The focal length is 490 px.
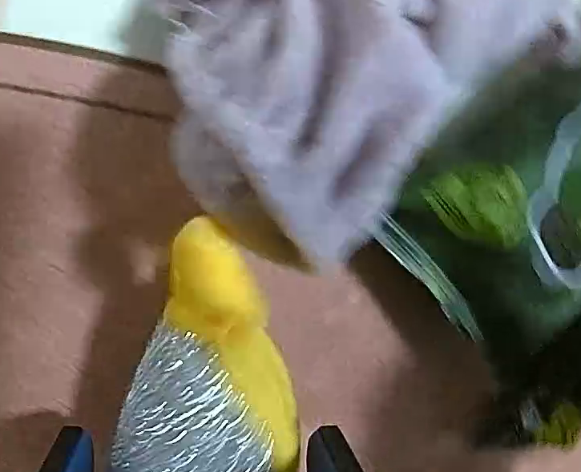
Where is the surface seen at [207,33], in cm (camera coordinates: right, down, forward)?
(-1.4, -3.8, 8.5)

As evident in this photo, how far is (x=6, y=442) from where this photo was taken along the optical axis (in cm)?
11.3

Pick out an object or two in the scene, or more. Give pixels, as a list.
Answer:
- dark green bag (563, 212)
- crumpled grey cloth (323, 68)

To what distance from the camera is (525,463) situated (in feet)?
0.723

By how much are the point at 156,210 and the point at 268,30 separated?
5.2 centimetres

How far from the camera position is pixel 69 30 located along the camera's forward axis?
95mm

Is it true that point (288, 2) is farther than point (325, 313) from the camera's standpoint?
No

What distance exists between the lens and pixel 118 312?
117 millimetres

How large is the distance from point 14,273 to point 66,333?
0.021 metres

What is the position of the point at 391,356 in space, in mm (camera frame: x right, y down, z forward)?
(34, 38, 157)

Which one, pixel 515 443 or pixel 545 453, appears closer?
pixel 515 443

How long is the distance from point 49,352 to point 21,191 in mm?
43

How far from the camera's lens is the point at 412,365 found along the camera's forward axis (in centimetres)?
16.2

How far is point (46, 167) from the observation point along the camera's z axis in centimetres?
10.1

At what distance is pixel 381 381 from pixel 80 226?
0.351 ft

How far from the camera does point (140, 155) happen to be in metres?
0.109

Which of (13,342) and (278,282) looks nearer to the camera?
(13,342)

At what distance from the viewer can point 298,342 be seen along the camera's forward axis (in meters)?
0.141
